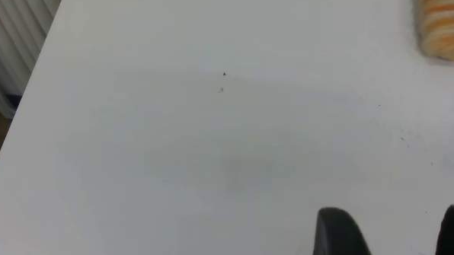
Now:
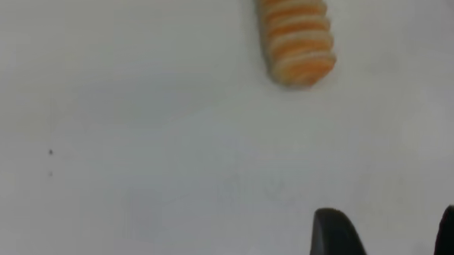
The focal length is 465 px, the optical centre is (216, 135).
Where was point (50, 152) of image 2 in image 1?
[225, 74]
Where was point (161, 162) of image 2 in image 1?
[311, 98]
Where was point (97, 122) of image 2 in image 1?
[265, 60]
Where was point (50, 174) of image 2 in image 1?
[222, 90]
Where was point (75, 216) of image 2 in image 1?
[236, 123]
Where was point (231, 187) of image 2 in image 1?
[370, 128]
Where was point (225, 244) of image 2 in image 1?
[357, 171]
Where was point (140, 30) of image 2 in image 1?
[310, 0]
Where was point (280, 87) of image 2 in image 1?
[427, 59]
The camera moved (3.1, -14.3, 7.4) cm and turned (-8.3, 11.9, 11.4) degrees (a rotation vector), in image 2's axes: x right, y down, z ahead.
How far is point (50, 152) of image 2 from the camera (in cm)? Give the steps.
Match in image 1: (225, 74)
Lens distortion: small
Without the rotation = (225, 74) rotated by (8.3, -11.9, -11.4) degrees = (107, 11)
Shift in y = 11 - 152 = -141 px
Pixels from centre = 11 - 135 = -124 px
Depth = (focal length × move down - pixels from centre × move ahead) / shift = (465 × (-14.3) - (-124) × 7.4) / (-141) = (-6649.5 - (-917.6)) / (-141) = -5731.9 / (-141) = 40.7 cm
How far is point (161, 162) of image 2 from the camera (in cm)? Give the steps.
Match in image 1: (311, 98)
Lens distortion: small
Without the rotation = (311, 98) rotated by (8.3, -11.9, -11.4) degrees = (199, 22)
Shift in y = 22 - 162 = -140 px
Pixels from centre = 22 - 135 = -113 px
Depth = (focal length × move down - pixels from centre × move ahead) / shift = (465 × (-14.3) - (-113) × 7.4) / (-140) = (-6649.5 - (-836.2)) / (-140) = -5813.3 / (-140) = 41.5 cm
